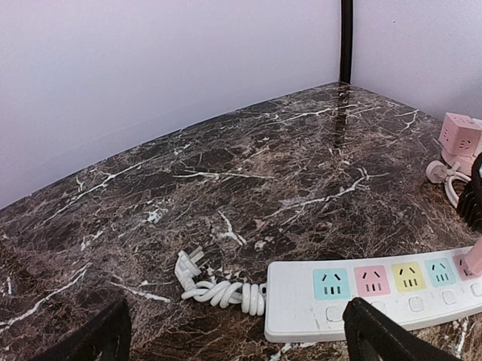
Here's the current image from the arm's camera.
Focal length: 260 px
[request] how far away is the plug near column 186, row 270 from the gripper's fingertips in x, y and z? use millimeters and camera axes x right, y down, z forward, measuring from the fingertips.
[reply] [-54, 40, 168]
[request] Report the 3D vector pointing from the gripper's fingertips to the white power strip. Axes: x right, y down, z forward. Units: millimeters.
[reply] [183, 52, 98]
